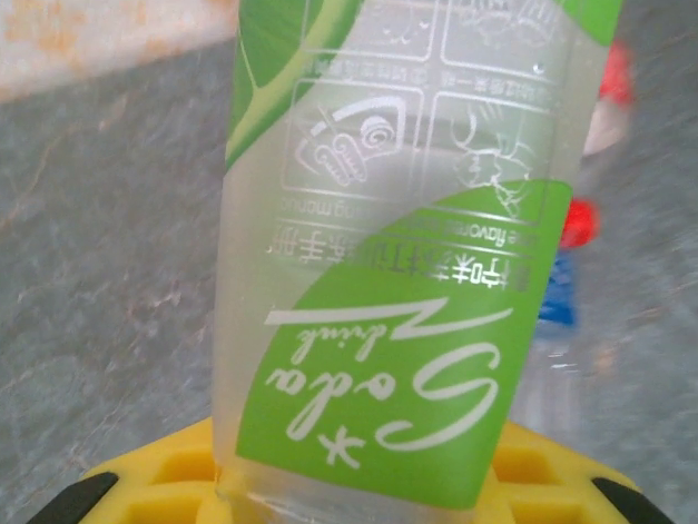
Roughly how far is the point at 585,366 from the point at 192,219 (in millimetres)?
276

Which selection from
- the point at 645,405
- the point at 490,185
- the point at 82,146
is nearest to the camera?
the point at 490,185

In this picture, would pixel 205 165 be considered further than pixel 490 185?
Yes

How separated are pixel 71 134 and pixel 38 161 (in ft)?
0.108

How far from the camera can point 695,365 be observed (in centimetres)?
26.1

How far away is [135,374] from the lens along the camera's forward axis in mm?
273

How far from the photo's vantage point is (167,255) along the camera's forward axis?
0.302 m

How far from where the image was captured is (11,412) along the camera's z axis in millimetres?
268

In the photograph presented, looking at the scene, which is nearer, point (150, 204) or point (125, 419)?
point (125, 419)

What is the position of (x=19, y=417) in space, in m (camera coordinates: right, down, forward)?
(-0.204, 0.097, 0.267)

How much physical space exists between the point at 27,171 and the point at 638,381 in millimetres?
450

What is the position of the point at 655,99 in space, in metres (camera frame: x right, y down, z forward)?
(0.233, -0.123, 0.332)

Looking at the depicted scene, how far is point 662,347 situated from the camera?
0.265m

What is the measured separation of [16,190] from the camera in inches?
12.90

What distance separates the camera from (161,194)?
32.0 cm

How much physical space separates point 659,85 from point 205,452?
0.410m

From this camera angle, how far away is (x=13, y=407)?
10.58 inches

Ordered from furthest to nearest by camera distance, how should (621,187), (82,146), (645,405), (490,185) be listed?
(82,146), (621,187), (645,405), (490,185)

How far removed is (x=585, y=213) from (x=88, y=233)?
329 mm

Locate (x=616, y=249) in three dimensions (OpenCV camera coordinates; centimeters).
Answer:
(17.7, -0.8, 29.0)

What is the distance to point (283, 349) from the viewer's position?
0.054 meters

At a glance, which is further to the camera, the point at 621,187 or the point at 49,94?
the point at 49,94

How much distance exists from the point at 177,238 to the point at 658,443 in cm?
32.5
